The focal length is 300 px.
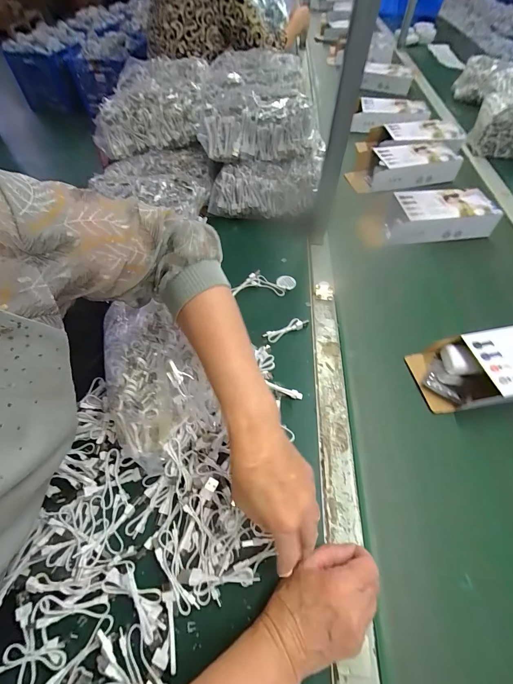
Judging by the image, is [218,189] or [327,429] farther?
[218,189]

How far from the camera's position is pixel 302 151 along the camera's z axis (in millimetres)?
600

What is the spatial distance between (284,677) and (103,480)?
26.2 cm

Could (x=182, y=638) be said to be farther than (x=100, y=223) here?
Yes

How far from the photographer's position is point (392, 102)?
901mm

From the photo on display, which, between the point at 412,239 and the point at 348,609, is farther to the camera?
the point at 412,239

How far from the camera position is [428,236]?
2.028 feet

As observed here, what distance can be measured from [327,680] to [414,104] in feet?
4.000

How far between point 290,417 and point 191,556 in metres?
0.194

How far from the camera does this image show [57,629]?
0.290 metres

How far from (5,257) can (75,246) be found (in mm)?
48

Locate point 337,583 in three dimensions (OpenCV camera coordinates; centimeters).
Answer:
(7.3, 21.7, 27.2)

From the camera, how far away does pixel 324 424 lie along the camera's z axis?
1.363 ft

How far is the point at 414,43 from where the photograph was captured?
4.498ft

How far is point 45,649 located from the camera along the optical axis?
0.284m

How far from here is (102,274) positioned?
0.241 metres

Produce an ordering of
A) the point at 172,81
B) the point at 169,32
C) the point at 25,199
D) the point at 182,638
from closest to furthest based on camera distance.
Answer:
1. the point at 25,199
2. the point at 182,638
3. the point at 172,81
4. the point at 169,32

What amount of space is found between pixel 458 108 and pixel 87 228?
134.2cm

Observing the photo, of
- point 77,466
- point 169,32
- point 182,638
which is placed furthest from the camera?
point 169,32

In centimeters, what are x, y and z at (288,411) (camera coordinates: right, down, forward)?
(4.4, 9.6, 42.1)

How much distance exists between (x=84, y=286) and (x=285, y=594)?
0.327 m

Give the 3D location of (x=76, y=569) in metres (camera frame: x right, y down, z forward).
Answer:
(-0.182, 0.230, 0.306)

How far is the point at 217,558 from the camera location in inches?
12.42
